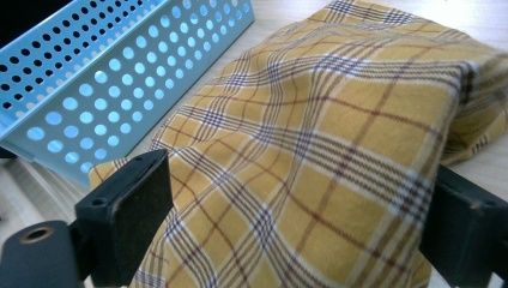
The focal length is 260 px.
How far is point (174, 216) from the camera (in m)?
0.124
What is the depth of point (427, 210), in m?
0.064
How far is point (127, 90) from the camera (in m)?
0.224
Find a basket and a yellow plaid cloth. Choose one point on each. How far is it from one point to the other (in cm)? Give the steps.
Basket: pixel (103, 66), depth ≈ 20.1 cm
Yellow plaid cloth: pixel (309, 141), depth ≈ 8.1 cm
Gap across the image ≈ 14.6 cm
Depth gap = 20.1 - 8.1 = 12.0 cm
Distance = √(gap across the image² + depth gap²) = √(14.6² + 12.0²) = 18.9 cm
